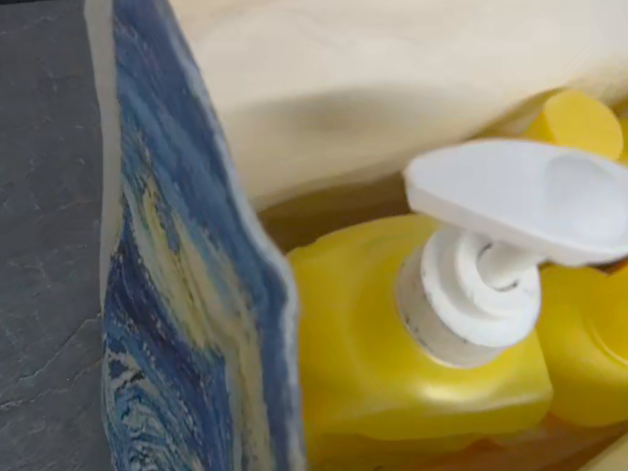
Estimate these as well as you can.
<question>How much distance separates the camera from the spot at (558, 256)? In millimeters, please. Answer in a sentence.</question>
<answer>The distance between the lens and the spot at (558, 256) is 130 mm.</answer>
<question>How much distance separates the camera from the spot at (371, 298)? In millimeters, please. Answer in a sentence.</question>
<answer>The distance between the lens and the spot at (371, 298) is 184 mm.</answer>
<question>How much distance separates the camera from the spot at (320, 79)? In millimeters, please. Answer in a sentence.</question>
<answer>The distance between the lens and the spot at (320, 79) is 180 mm.</answer>
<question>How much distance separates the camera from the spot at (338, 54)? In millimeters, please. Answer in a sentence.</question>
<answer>The distance between the lens and the spot at (338, 54) is 177 mm.</answer>
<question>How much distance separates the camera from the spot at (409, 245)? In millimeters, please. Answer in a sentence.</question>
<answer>The distance between the lens and the spot at (409, 245) is 191 mm.</answer>
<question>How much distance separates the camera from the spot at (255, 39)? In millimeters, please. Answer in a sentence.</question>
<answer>The distance between the lens and the spot at (255, 39) is 163 mm.</answer>
